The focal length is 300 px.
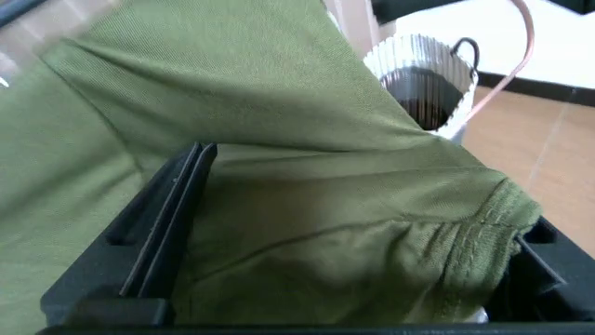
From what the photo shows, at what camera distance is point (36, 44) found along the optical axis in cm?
54.2
